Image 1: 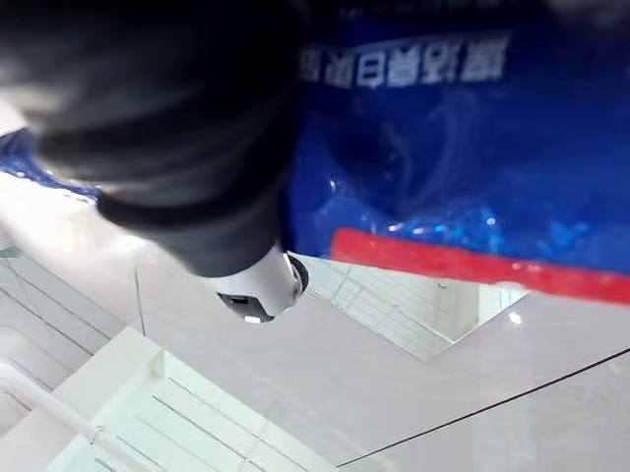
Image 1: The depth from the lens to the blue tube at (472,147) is 6 cm.
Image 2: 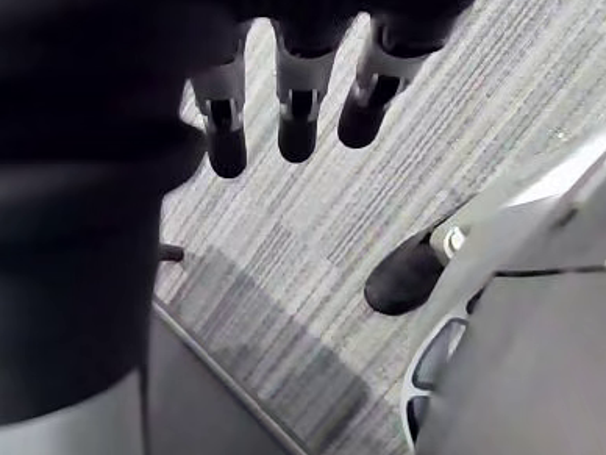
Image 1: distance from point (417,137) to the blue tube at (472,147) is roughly 1 cm
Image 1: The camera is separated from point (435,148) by 6 cm.
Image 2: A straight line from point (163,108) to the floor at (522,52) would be 61 cm long.
